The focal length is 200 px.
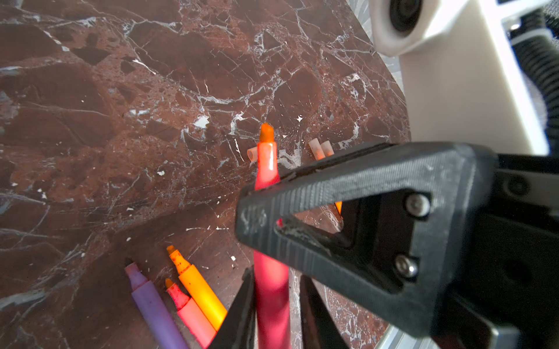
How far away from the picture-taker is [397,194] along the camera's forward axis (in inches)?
2.93

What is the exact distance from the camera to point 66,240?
15.9 centimetres

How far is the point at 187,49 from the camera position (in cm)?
27.6

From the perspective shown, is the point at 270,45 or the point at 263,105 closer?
the point at 263,105

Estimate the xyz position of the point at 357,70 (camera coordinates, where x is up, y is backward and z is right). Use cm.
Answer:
(23.5, -48.0, 19.4)

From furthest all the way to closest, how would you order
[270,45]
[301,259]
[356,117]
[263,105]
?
[356,117], [270,45], [263,105], [301,259]

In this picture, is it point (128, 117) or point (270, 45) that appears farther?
point (270, 45)

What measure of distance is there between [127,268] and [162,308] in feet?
0.138

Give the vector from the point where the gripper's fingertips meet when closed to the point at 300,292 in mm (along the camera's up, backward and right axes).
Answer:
(2, 8, 10)

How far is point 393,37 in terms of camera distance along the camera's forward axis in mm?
89

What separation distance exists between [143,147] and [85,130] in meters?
0.050

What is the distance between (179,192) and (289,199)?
17.4cm

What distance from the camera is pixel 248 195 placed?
0.258 feet

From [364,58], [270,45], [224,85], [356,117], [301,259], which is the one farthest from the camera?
[364,58]

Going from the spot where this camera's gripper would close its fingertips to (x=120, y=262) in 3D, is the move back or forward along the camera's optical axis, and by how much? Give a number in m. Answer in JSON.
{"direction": "forward", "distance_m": 0.075}

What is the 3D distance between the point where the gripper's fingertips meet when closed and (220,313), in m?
0.119

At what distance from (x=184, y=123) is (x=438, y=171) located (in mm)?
247

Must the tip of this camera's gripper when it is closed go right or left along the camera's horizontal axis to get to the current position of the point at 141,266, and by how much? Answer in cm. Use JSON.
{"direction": "left", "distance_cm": 12.1}

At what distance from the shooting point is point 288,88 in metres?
0.343

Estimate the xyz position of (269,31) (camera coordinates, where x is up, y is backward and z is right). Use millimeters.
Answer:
(253, -373, -18)

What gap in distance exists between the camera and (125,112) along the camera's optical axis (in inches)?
8.36

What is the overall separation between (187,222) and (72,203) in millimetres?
93

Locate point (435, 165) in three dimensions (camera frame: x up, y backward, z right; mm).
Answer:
(2, -64, 52)

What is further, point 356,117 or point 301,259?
point 356,117

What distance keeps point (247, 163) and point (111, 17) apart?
236 millimetres

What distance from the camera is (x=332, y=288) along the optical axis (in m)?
0.077

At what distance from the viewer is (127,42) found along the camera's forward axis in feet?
0.789
